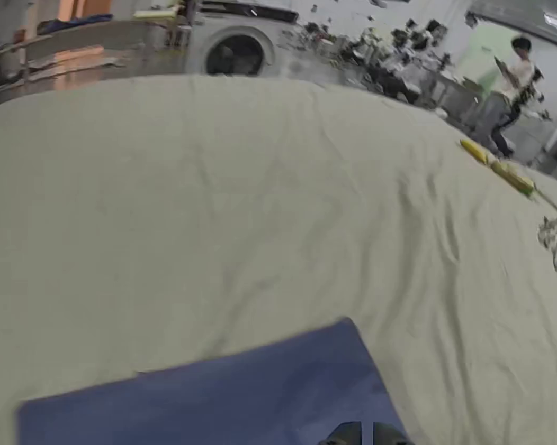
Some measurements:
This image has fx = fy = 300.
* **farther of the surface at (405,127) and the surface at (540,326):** the surface at (405,127)
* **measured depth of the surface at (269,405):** 17.5 centimetres
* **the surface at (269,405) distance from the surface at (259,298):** 9.2 centimetres
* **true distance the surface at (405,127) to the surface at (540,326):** 67.5 centimetres
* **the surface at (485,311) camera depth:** 27.3 centimetres
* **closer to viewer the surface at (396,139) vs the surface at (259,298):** the surface at (259,298)
